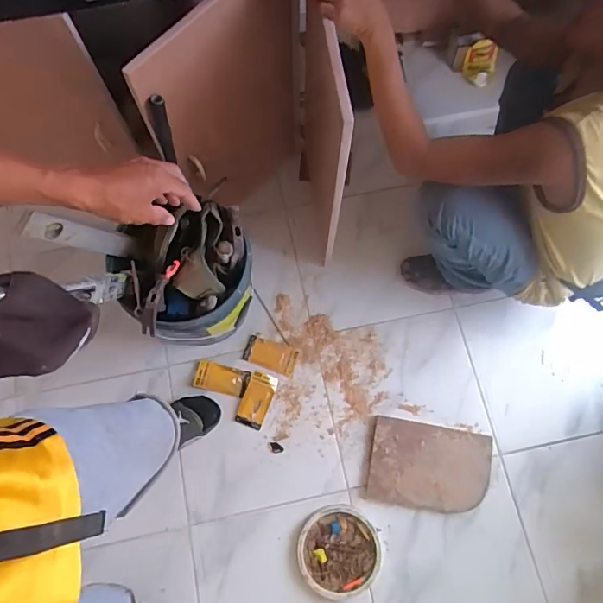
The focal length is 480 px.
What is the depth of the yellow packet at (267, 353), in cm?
123.4
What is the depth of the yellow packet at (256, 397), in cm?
119.4
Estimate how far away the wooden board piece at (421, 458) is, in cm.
117.4
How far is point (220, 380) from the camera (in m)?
1.199
